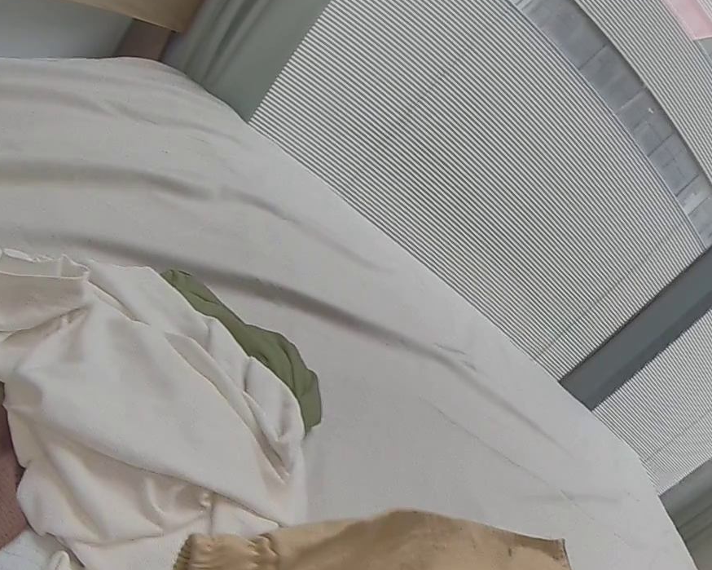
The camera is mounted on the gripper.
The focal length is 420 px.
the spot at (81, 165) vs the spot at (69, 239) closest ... The spot at (69, 239)
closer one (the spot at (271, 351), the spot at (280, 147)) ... The spot at (271, 351)
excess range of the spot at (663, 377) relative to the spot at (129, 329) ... 39.3 in
